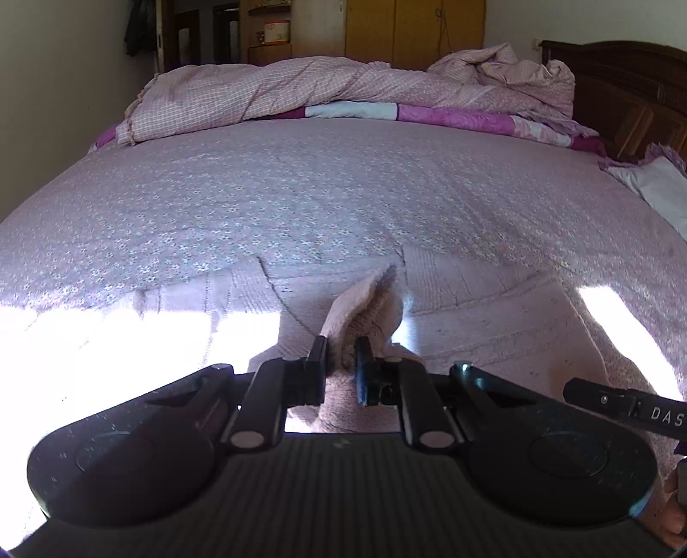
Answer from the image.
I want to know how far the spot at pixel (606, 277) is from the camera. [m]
That's 0.322 m.

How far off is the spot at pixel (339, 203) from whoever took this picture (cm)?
The spot at pixel (339, 203) sits about 42.9 cm away.

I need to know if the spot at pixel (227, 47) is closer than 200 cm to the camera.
no

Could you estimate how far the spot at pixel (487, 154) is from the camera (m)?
The depth is 0.674 m.

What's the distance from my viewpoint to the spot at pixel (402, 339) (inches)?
Maybe 9.6 in.

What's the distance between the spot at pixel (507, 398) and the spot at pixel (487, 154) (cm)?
About 73.6 cm, straight-line.

